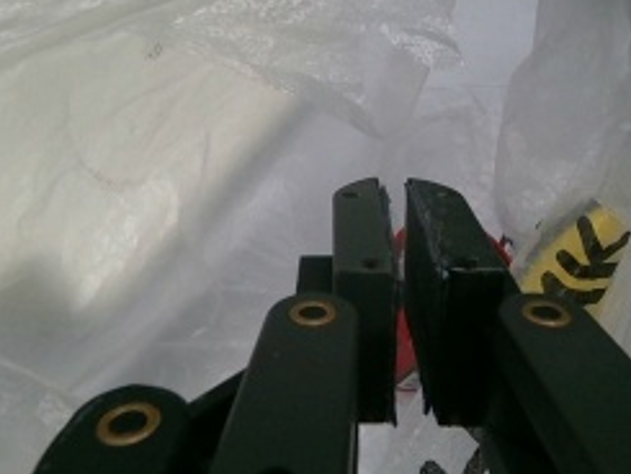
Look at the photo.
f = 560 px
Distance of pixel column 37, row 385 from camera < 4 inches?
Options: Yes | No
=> No
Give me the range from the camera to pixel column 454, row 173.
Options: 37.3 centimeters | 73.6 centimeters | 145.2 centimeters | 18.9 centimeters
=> 37.3 centimeters
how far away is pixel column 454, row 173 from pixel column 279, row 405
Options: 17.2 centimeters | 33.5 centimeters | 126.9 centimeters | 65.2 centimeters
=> 33.5 centimeters
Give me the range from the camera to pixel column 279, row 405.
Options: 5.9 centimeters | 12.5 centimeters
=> 5.9 centimeters
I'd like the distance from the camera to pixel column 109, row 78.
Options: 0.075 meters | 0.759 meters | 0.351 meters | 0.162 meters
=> 0.351 meters
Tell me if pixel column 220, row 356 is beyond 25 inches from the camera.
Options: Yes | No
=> No
